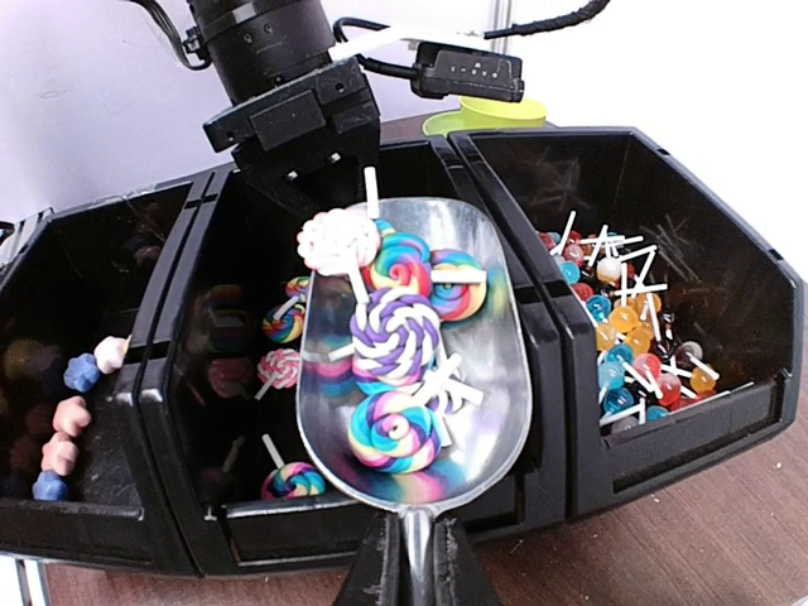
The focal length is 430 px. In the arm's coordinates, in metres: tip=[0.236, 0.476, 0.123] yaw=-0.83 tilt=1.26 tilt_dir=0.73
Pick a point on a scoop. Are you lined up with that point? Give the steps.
Scoop: at (489, 432)
Spot straight below the gripper: (417, 529)
Offset right in the picture ≈ 0.019 m
Offset up in the picture ≈ 0.025 m
Picture right, in the arm's axes = (cos(yaw), sin(yaw)) = (cos(-0.83), sin(-0.83)) = (0.675, -0.738)
Picture up, in the arm's axes = (-sin(yaw), cos(yaw)) = (0.738, 0.675)
Move = offset right × picture right + offset up × picture up = 0.019 × (0.675, -0.738) + 0.025 × (0.738, 0.675) = (0.031, 0.003) m
New position = tip + move = (0.236, 0.476) + (0.031, 0.003) = (0.267, 0.479) m
Length of the move = √(0.031² + 0.003²) = 0.031 m
Lined up (within 0.02 m)? 0.031 ≥ 0.02, so no
